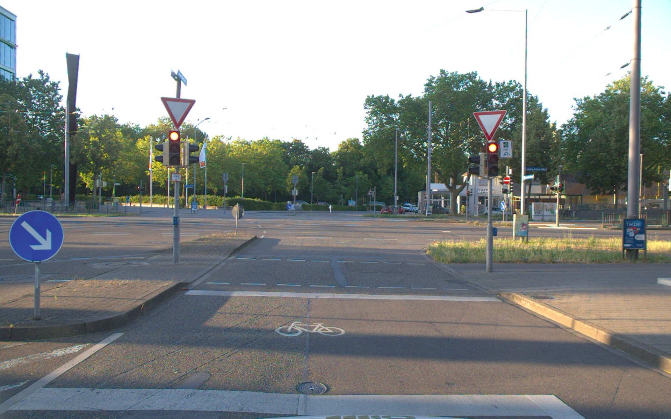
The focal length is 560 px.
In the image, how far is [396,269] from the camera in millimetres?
14392

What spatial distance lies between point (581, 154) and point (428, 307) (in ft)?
226

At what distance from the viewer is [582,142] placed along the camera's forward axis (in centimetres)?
6807

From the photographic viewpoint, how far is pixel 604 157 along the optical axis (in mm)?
59507

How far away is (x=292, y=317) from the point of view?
25.9 feet

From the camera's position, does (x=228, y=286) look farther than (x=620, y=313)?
Yes

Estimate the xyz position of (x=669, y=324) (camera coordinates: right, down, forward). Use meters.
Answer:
(4.20, 1.44, 7.21)

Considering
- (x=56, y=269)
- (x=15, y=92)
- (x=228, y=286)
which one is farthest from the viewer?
(x=15, y=92)

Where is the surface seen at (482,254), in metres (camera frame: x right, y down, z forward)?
(4.32, 1.40, 17.17)

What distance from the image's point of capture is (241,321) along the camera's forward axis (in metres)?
7.59

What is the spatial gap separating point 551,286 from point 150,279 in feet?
26.0

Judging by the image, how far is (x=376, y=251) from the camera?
62.8ft

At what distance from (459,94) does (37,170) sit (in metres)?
50.6

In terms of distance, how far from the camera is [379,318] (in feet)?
26.2

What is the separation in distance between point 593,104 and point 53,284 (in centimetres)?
7106

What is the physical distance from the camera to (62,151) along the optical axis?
59600 millimetres

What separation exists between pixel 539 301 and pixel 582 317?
132 cm

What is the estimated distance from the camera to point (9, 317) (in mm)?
6863

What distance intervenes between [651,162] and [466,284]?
191 ft

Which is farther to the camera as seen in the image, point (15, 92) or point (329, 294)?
point (15, 92)

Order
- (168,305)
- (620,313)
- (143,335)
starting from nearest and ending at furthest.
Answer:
(143,335) < (620,313) < (168,305)

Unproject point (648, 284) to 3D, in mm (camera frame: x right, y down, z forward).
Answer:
(6098, 1491, 11195)
